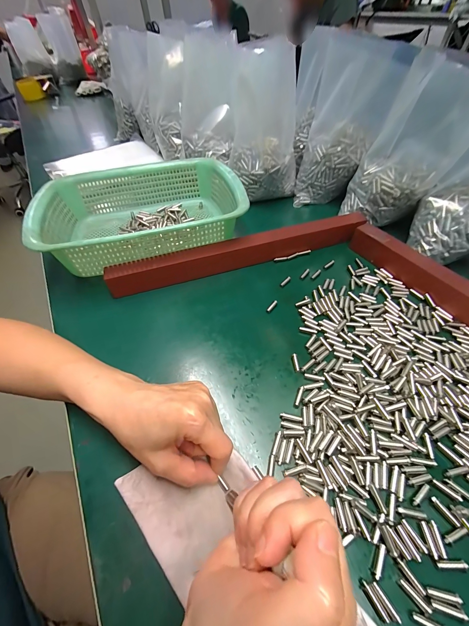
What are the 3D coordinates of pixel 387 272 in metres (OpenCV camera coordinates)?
(0.222, -0.058, 0.366)

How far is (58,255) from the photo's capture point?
315mm

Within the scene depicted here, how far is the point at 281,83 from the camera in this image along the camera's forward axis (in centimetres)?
39.6

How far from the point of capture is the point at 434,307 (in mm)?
323

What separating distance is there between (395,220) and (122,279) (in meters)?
0.443

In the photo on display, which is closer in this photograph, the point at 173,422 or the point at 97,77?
the point at 173,422

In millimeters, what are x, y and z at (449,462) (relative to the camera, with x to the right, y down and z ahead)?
(187, 130, 219)

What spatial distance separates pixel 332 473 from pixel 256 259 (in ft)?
0.928

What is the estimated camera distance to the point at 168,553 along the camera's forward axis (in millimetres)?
187

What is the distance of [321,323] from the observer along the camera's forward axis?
0.314 meters

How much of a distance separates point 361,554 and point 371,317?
0.232 metres

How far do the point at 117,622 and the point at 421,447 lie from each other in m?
0.264

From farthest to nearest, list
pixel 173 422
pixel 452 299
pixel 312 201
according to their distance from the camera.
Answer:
pixel 312 201 > pixel 452 299 > pixel 173 422

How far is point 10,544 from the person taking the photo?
0.930ft

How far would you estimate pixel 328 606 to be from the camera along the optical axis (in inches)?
3.63

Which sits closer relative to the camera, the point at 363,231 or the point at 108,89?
the point at 363,231

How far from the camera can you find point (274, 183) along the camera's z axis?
1.537ft

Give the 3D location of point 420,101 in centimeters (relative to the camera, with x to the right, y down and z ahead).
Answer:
(22.5, -25.6, 30.5)

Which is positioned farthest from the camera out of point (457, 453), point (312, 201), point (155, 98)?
point (155, 98)

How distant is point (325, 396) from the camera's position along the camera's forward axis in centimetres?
25.2

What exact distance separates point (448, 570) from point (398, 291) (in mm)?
278

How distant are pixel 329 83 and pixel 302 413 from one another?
498 mm
